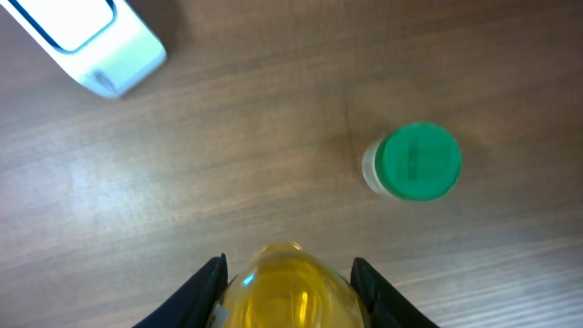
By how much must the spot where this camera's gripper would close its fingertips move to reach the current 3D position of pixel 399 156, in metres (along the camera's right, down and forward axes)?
(0.092, -0.041, 0.148)

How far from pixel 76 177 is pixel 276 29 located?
0.288 metres

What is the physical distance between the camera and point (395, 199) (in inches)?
12.70

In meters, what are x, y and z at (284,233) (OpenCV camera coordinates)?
(-0.004, 0.077, 0.325)

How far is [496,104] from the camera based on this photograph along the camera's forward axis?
0.325 metres

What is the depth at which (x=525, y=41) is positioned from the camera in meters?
0.328

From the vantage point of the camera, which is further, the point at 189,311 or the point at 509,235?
the point at 509,235

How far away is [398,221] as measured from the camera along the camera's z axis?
0.321 m

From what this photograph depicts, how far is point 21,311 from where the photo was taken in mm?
330

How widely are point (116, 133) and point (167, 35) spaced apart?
0.425 ft

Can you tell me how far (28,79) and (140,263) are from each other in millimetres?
257

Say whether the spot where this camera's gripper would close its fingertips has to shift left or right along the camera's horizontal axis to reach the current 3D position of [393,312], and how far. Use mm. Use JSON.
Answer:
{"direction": "right", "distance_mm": 22}

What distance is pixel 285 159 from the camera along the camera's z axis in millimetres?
330

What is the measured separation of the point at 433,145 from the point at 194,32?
0.940 ft

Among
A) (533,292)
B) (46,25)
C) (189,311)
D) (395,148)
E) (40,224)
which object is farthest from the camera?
(40,224)

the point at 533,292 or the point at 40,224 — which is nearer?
the point at 533,292

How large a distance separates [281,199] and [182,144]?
129mm

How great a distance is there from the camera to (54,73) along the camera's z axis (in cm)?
34.7

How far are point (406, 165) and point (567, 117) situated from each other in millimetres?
230

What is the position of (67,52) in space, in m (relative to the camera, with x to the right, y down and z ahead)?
(-0.212, -0.107, 0.281)

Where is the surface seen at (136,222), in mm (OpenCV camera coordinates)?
(-172, 67, 332)

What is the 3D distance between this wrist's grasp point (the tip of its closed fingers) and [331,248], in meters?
0.239

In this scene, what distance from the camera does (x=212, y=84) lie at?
339 mm

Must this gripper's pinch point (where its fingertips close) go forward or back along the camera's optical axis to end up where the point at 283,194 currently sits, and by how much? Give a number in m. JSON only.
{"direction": "forward", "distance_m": 0.233}

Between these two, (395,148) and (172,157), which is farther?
(172,157)

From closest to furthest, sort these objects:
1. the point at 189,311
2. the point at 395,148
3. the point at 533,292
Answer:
1. the point at 189,311
2. the point at 395,148
3. the point at 533,292

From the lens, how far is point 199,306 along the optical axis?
0.222 feet
